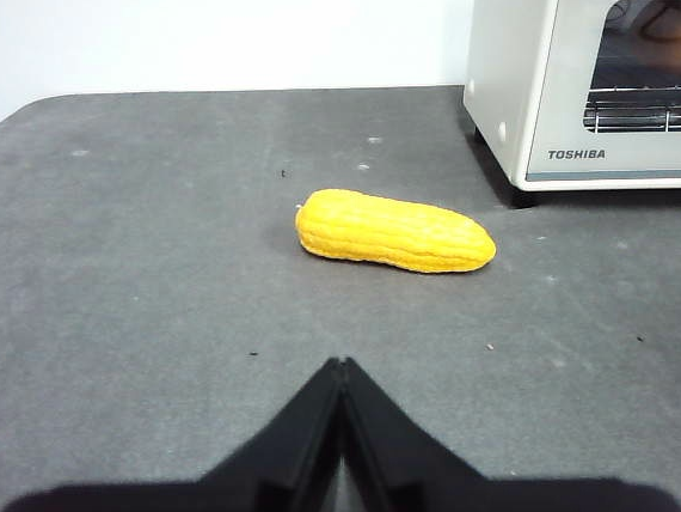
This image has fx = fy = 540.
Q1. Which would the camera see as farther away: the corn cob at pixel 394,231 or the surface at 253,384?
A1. The corn cob at pixel 394,231 is more distant.

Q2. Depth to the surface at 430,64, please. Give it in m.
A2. The surface at 430,64 sits about 0.726 m away.

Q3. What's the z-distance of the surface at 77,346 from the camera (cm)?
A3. 30.9 cm from the camera.

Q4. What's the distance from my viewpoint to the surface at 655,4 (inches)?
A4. Somewhere near 13.6 in.

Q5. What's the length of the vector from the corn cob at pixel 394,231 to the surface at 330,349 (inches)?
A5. Straight line: 3.7 in.

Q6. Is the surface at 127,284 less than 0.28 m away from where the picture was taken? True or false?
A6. False.

